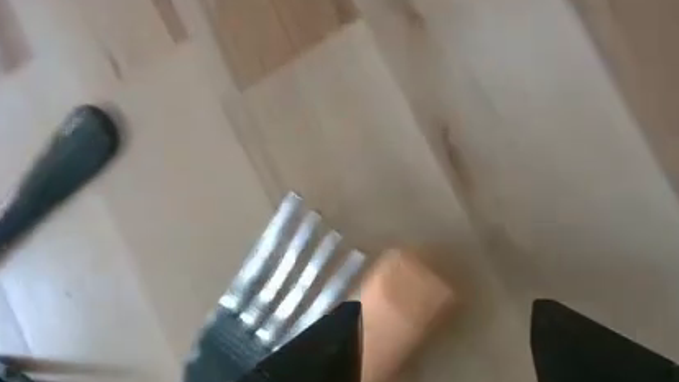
Q1. Which is closer: the fork located at (269, 289), the orange handle located at (404, 299)?
A1. the orange handle

Q2. At what distance from the camera does the spot at (379, 302) appear (cm)?
A2. approx. 12.0 cm

Q3. Measure the straight-line distance from the spot at (673, 146) to the fork located at (269, 289). Answer in cm.
A3. approx. 10.5 cm

Q4. Which is nearer to the camera, would you say: the spot at (10, 176) or the spot at (673, 146)?
A4. the spot at (673, 146)

Q5. Find the depth of the spot at (497, 151). Answer in cm.
A5. approx. 12.5 cm

